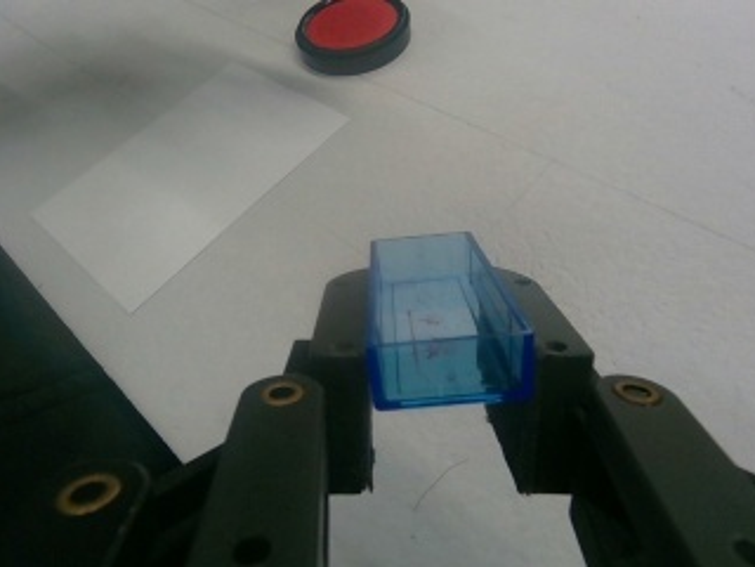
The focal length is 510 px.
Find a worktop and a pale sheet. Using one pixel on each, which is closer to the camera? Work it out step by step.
Worktop: pixel (683, 201), depth ≈ 21.4 cm
Pale sheet: pixel (192, 178), depth ≈ 27.0 cm
Depths: 21.4 < 27.0
Answer: worktop
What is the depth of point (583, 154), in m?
0.24
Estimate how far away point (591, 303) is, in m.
0.20
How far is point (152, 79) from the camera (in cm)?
32.5
